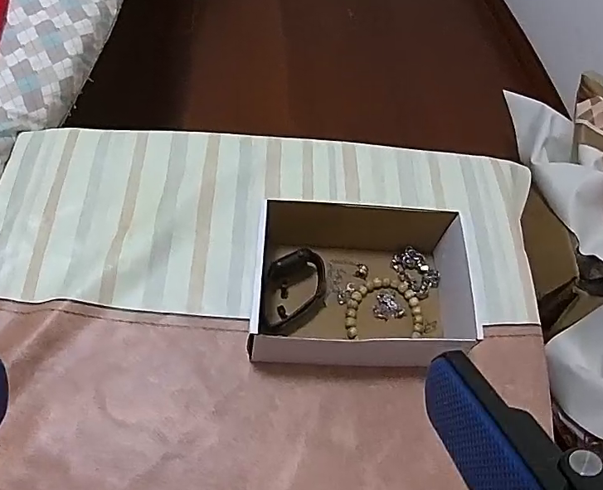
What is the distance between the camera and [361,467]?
390 millimetres

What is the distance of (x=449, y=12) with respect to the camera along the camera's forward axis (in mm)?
1502

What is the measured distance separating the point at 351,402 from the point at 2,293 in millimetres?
333

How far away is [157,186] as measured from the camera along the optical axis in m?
0.50

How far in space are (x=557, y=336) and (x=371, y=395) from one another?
590mm

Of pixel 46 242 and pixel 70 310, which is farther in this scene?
pixel 46 242

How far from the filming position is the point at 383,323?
0.45 m

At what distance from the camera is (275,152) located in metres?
0.54

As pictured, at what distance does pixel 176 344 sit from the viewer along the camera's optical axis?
422mm

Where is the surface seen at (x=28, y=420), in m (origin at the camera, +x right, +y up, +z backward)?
(-0.222, -0.154, -0.366)

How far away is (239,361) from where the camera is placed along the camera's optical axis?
1.388 feet

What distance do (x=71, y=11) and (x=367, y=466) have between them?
2.258ft

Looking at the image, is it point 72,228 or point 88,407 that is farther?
point 72,228

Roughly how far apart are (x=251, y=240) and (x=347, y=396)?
172 millimetres

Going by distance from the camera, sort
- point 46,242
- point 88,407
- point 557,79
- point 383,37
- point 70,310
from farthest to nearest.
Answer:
point 383,37 > point 557,79 > point 46,242 > point 70,310 > point 88,407

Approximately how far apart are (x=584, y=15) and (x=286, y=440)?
3.970 ft

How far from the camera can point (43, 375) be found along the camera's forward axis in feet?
1.27

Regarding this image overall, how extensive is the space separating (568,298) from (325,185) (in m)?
0.58

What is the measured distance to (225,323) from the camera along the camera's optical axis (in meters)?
0.44

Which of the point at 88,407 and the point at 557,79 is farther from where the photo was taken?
the point at 557,79

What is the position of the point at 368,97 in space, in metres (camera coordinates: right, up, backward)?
(0.177, 0.368, -1.245)

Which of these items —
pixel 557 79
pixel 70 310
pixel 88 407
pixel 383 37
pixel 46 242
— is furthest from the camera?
pixel 383 37

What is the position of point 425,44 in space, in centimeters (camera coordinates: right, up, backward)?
(38.4, 57.8, -139.2)
